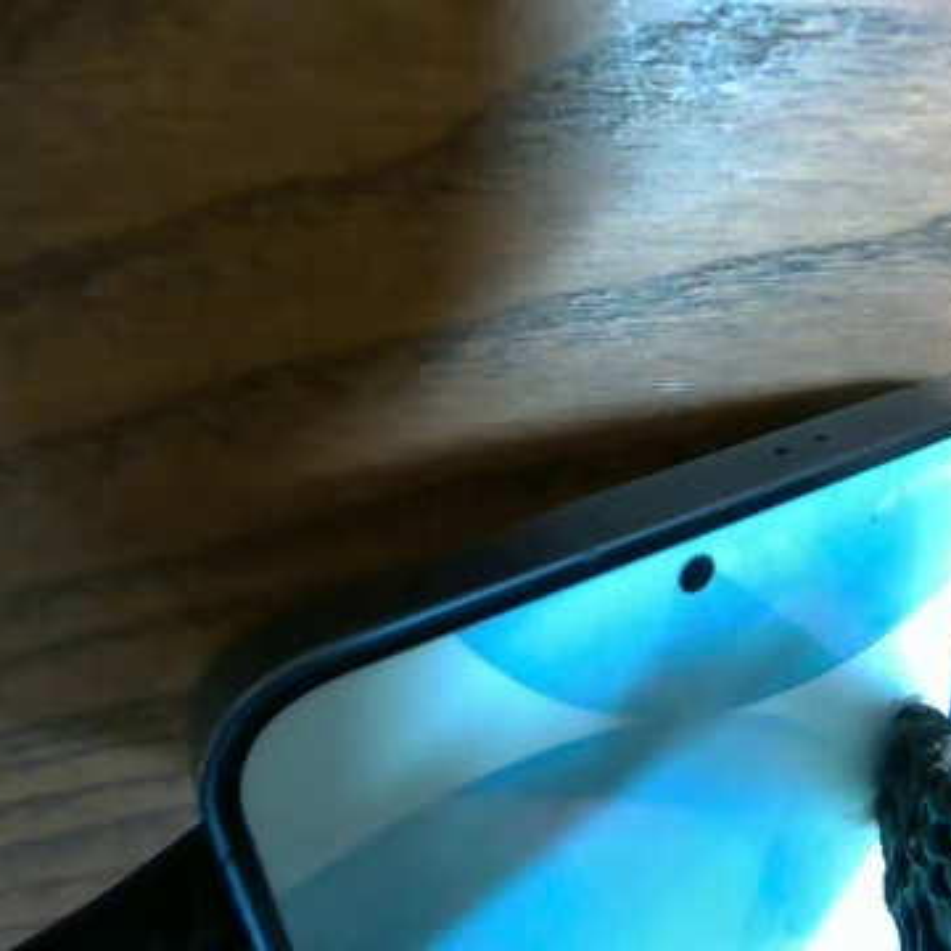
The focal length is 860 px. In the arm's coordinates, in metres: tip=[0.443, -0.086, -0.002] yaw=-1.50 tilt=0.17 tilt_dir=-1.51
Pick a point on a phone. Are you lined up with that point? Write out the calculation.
Phone: at (540, 756)
Going straight down, the gripper lands at: (583, 781)
Offset right in the image ~ -0.006 m
Offset up in the image ~ 0.013 m
Image right, in the arm's axes = (cos(yaw), sin(yaw)) = (cos(-1.50), sin(-1.50)) = (0.071, -0.997)
Image up, in the arm's axes = (-sin(yaw), cos(yaw)) = (0.997, 0.071)
Move = offset right * image right + offset up * image up = -0.006 * (0.071, -0.997) + 0.013 * (0.997, 0.071) = (0.013, 0.007) m
New position = tip + move = (0.443, -0.086) + (0.013, 0.007) = (0.456, -0.079) m
Distance to move = sqrt(0.013**2 + 0.007**2) = 0.015 m
Lined up (within 0.02 m)? 0.015 < 0.02, so yes
